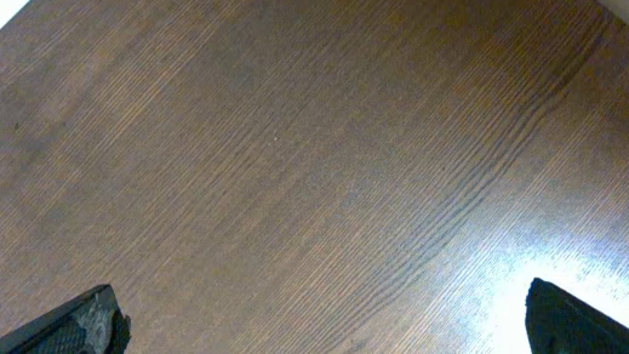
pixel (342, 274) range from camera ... 0.333 m
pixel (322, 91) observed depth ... 0.346 m
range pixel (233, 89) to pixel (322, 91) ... 0.079 m
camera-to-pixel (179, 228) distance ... 0.332 m
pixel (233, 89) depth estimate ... 0.344 m
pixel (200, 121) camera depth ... 0.340 m
